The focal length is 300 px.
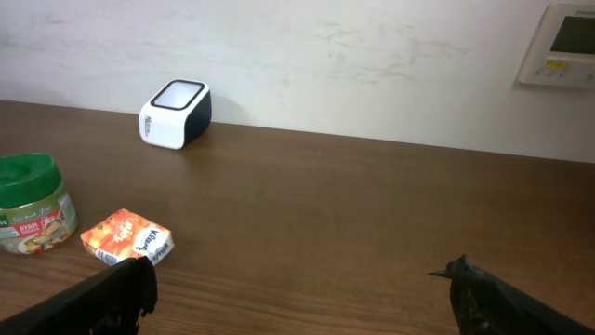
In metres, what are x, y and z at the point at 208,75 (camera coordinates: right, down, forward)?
(-0.170, -0.178, 0.593)

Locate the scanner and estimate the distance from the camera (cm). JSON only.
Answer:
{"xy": [175, 113], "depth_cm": 50.2}

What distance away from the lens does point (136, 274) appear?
0.09m

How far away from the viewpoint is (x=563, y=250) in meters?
0.37

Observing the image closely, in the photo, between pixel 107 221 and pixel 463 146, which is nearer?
pixel 107 221

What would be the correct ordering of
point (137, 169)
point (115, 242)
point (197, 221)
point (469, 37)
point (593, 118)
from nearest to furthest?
point (115, 242) → point (197, 221) → point (137, 169) → point (469, 37) → point (593, 118)

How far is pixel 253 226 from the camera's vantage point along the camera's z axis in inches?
14.39

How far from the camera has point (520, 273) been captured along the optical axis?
33.2 centimetres

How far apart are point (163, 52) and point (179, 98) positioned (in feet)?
0.41

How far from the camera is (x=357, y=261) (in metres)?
0.33

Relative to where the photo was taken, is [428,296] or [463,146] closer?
[428,296]

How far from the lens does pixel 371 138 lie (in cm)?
61.9

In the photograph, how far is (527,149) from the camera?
1.948 ft

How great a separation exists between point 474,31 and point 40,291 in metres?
0.67

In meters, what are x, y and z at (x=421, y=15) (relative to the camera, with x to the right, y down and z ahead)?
(0.213, -0.253, 0.502)

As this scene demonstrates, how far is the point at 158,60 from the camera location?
0.59 m

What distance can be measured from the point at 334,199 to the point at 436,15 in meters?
0.36

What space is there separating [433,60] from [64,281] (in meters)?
0.60
